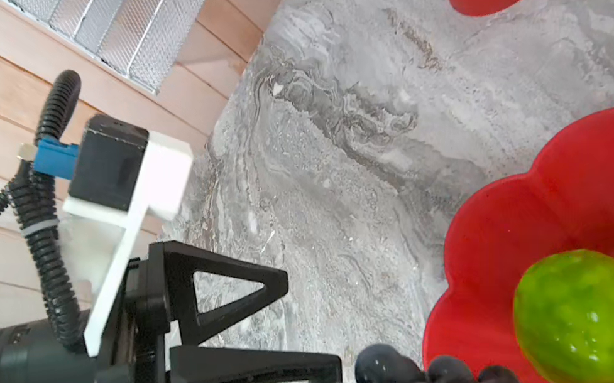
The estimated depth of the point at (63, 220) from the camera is 0.172 m.
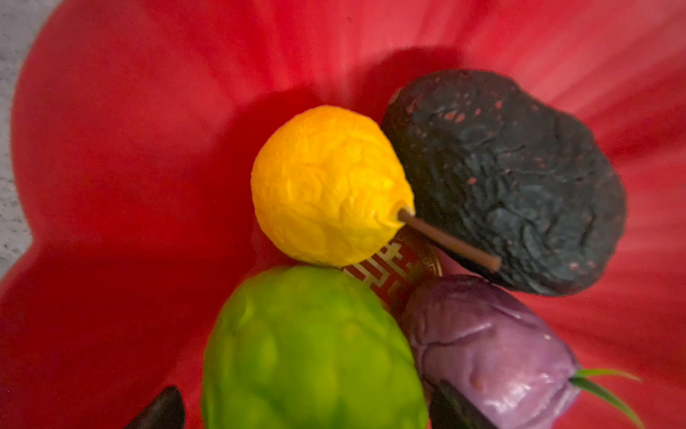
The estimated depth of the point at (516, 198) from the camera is 0.095 m.
